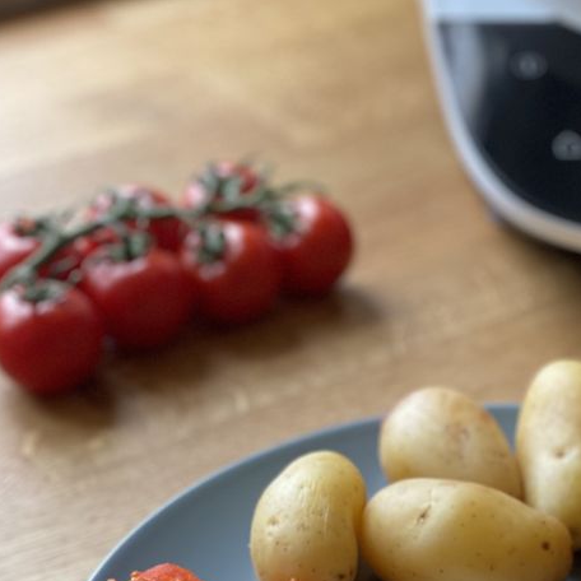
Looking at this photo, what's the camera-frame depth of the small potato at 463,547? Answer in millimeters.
684
